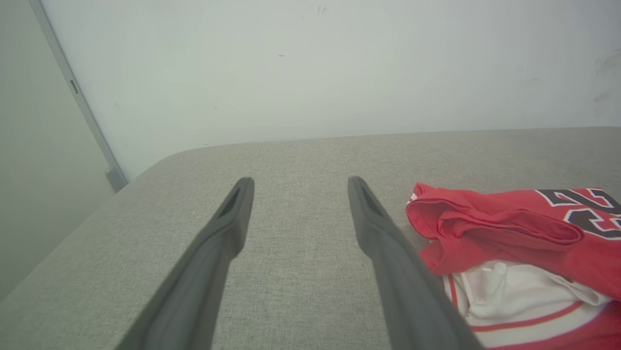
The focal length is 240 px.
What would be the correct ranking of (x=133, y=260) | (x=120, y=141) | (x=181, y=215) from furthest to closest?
(x=120, y=141) > (x=181, y=215) > (x=133, y=260)

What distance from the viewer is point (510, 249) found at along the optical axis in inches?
7.88

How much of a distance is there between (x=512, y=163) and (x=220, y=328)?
438 millimetres

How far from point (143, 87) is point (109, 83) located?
0.110m

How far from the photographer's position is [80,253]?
284mm

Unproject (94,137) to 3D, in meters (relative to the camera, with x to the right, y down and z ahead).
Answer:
(-0.706, -0.095, 0.745)

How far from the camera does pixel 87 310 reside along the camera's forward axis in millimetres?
216

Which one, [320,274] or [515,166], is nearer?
[320,274]

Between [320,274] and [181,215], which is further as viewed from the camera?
[181,215]

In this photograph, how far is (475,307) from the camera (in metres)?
0.177

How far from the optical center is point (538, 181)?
31.1 cm

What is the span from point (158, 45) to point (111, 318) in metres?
0.663

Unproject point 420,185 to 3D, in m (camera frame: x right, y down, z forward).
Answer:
(0.128, 0.022, 0.278)

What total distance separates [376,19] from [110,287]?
68.5 centimetres

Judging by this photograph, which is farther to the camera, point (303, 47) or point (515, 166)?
point (303, 47)

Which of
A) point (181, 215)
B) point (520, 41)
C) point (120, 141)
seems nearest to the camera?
point (181, 215)

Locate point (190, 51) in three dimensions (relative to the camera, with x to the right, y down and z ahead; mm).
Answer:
(-324, -309, 626)

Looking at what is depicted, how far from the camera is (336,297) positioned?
21.0 cm

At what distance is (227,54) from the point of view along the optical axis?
0.623m

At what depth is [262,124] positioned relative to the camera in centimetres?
71.0

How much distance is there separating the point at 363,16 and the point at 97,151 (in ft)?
2.973

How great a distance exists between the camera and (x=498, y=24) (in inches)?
21.51

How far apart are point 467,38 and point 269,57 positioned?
496mm
